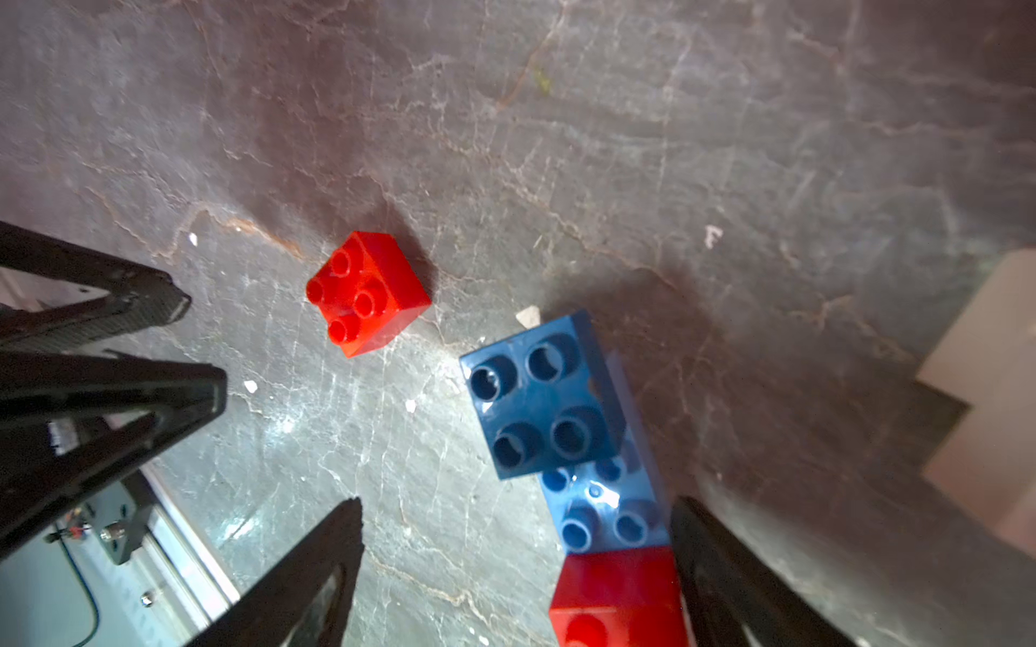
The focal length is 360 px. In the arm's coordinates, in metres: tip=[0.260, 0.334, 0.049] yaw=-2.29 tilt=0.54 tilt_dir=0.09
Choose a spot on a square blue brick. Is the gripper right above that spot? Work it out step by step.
Square blue brick: at (537, 398)
Going straight down, the gripper lands at: (555, 461)
Gap right in the image ≈ 0.008 m (measured parallel to the ground, though from here the point appears left of the landing spot)
Gap up in the image ≈ 0.033 m
Image right, in the arm's axes = (cos(yaw), sin(yaw)) = (cos(-2.29), sin(-2.29)) = (-0.659, -0.752)
Image up, in the arm's axes = (-sin(yaw), cos(yaw)) = (0.752, -0.659)
Move = gap right × image right + gap up × image up = 0.008 × (-0.659, -0.752) + 0.033 × (0.752, -0.659) = (0.020, -0.028) m
Goal = tip + move = (0.260, 0.334) + (0.020, -0.028) = (0.280, 0.306) m
Distance to move = √(0.020² + (-0.028)²) = 0.034 m
Lined up (within 0.02 m)? 0.034 ≥ 0.02, so no
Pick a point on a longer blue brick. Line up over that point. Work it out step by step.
Longer blue brick: at (608, 506)
Going straight down, the gripper lands at: (555, 461)
Gap right in the image ≈ 0.021 m
Gap up in the image ≈ 0.003 m
Image right, in the arm's axes = (cos(yaw), sin(yaw)) = (cos(-2.29), sin(-2.29)) = (-0.659, -0.752)
Image up, in the arm's axes = (-sin(yaw), cos(yaw)) = (0.752, -0.659)
Move = gap right × image right + gap up × image up = 0.021 × (-0.659, -0.752) + 0.003 × (0.752, -0.659) = (-0.012, -0.018) m
Goal = tip + move = (0.260, 0.334) + (-0.012, -0.018) = (0.248, 0.316) m
Distance to move = √((-0.012)² + (-0.018)²) = 0.022 m
Lined up before moving (within 0.02 m)? 0.022 ≥ 0.02, so no
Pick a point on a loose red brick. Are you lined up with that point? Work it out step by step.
Loose red brick: at (367, 293)
Going straight down, the gripper lands at: (555, 461)
Gap right in the image ≈ -0.058 m
Gap up in the image ≈ 0.054 m
Image right, in the arm's axes = (cos(yaw), sin(yaw)) = (cos(-2.29), sin(-2.29)) = (-0.659, -0.752)
Image up, in the arm's axes = (-sin(yaw), cos(yaw)) = (0.752, -0.659)
Move = gap right × image right + gap up × image up = -0.058 × (-0.659, -0.752) + 0.054 × (0.752, -0.659) = (0.079, 0.008) m
Goal = tip + move = (0.260, 0.334) + (0.079, 0.008) = (0.339, 0.342) m
Distance to move = √(0.079² + 0.008²) = 0.079 m
Lined up (within 0.02 m)? 0.079 ≥ 0.02, so no
